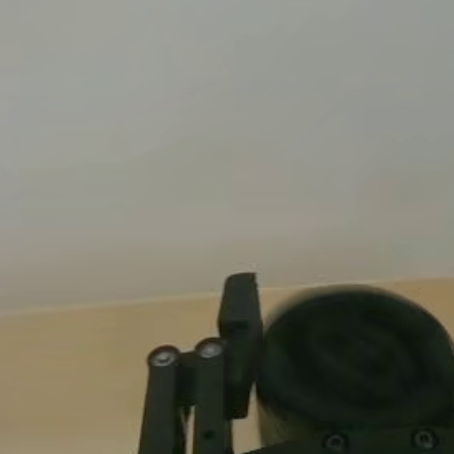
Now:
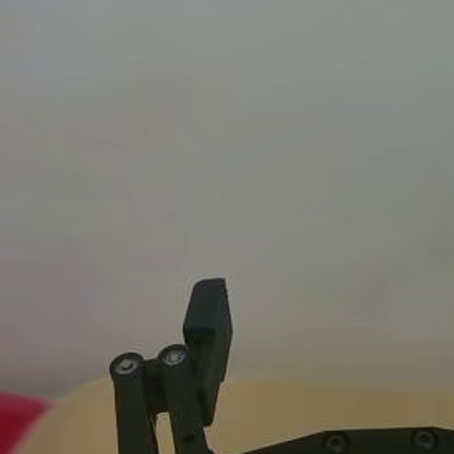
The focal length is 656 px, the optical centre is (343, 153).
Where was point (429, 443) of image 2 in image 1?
on the gripper
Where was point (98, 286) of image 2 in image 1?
out of view
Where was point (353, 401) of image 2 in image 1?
[101, 325]
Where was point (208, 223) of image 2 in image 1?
out of view
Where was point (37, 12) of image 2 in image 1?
out of view
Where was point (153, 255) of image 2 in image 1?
out of view
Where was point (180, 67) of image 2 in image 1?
out of view
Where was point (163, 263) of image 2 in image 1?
out of view
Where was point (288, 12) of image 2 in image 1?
out of view
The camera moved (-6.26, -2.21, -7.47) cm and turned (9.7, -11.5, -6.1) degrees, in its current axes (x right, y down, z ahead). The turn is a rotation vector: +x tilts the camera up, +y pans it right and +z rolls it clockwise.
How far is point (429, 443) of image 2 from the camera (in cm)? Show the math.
Match in image 1: it moves with the camera, so can't triangulate
Estimated depth ≈ 11.1 cm
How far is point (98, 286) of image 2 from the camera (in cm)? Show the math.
Match in image 1: out of view, so can't triangulate
Estimated depth ≈ 42.1 cm
